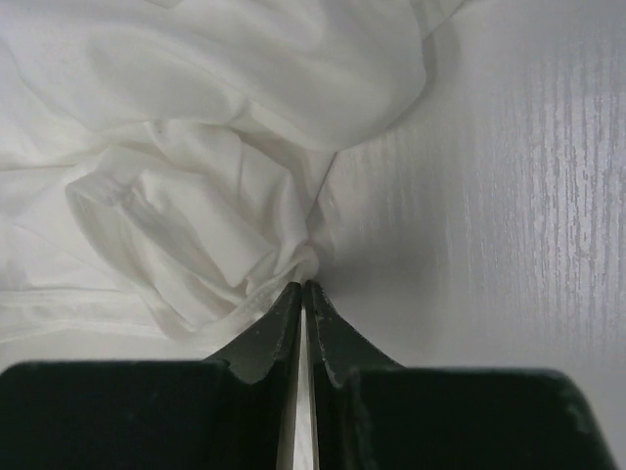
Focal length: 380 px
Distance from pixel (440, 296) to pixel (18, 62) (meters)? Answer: 0.151m
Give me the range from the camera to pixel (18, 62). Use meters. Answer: 0.112m
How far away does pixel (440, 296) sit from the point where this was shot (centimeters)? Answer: 13.3cm
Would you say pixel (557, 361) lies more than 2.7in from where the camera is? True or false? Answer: true
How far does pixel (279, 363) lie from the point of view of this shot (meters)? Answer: 0.075m
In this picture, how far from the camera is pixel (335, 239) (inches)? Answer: 5.6in
